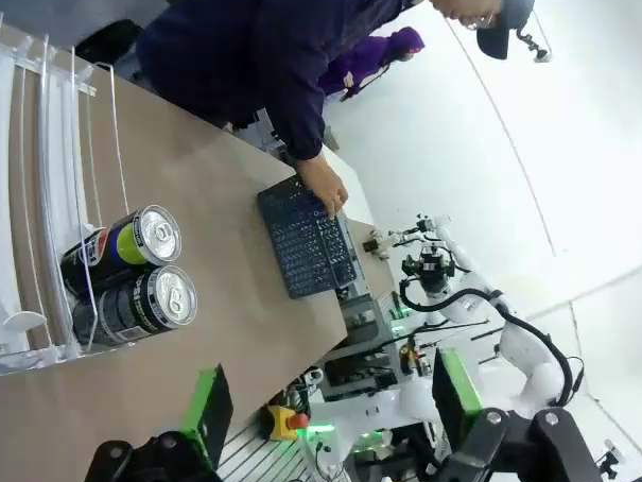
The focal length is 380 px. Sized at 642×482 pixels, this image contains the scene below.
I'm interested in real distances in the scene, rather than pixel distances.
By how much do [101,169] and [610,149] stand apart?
4668 millimetres

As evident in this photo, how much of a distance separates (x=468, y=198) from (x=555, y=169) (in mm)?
1087

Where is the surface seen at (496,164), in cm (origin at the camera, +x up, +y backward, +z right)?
(89.1, -400.0, 198.3)

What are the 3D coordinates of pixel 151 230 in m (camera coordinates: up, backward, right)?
(0.010, -0.319, -0.151)

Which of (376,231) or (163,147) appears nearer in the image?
(163,147)

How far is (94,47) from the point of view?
5.082ft

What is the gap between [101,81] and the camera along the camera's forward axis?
502mm

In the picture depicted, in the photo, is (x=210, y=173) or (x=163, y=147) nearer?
(x=163, y=147)

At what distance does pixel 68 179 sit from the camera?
39.8 centimetres

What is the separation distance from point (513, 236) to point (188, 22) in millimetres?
4108

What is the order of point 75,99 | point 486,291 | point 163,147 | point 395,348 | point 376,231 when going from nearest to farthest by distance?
1. point 75,99
2. point 163,147
3. point 486,291
4. point 395,348
5. point 376,231

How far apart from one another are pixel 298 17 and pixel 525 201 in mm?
4012

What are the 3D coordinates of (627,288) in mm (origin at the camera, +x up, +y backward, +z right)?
(-477, -3292, 3421)

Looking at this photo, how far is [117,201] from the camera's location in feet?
1.57

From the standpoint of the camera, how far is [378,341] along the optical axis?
9.280ft

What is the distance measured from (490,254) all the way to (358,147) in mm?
2046

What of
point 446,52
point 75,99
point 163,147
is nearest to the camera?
point 75,99

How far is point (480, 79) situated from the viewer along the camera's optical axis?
4001mm

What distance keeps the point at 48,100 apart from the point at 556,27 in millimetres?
5047

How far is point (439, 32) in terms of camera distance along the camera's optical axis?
4136mm

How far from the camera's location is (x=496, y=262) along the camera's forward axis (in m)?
4.03

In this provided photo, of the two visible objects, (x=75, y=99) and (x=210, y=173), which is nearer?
(x=75, y=99)

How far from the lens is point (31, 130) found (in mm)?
353
